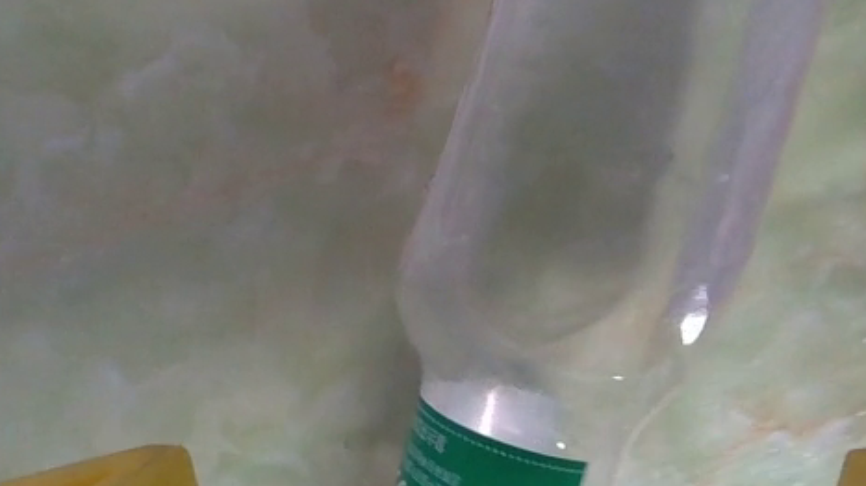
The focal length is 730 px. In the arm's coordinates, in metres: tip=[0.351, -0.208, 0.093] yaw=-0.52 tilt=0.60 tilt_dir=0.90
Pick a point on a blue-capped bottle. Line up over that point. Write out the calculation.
Blue-capped bottle: at (586, 225)
Spot straight below the gripper: (498, 399)
Gap right in the image ≈ 0.024 m
Gap up in the image ≈ 0.032 m
Image right, in the arm's axes = (cos(yaw), sin(yaw)) = (cos(-0.52), sin(-0.52)) = (0.868, -0.497)
Image up, in the arm's axes = (-sin(yaw), cos(yaw)) = (0.497, 0.868)
Move = gap right × image right + gap up × image up = 0.024 × (0.868, -0.497) + 0.032 × (0.497, 0.868) = (0.037, 0.016) m
Target = tip + move = (0.351, -0.208) + (0.037, 0.016) = (0.388, -0.192) m
Length of the move = √(0.037² + 0.016²) = 0.040 m
Already lined up (within 0.02 m)? 0.040 ≥ 0.02, so no
